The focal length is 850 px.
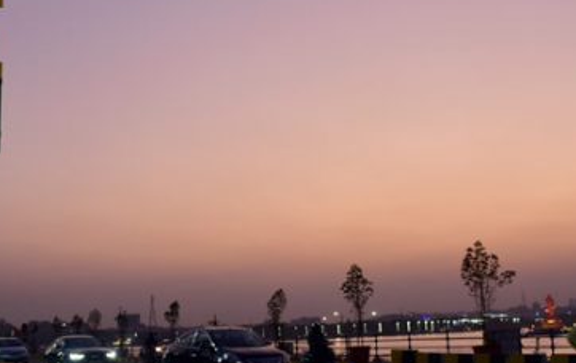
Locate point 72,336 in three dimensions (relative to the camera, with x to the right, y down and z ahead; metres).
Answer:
(-8.87, 6.39, 34.96)

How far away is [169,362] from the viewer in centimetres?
2368

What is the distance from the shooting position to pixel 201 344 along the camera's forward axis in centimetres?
2248

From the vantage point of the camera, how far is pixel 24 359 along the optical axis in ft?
144

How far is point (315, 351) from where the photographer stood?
25729 millimetres

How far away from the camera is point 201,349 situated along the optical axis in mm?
22319

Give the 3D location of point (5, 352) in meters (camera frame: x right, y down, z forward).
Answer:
(-14.63, 8.87, 44.01)

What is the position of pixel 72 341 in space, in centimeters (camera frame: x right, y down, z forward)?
(-865, 642, 3408)

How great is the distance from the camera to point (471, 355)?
2485 cm

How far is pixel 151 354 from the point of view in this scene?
40.9 metres

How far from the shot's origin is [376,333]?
31830 millimetres

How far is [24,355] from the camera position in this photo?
145ft
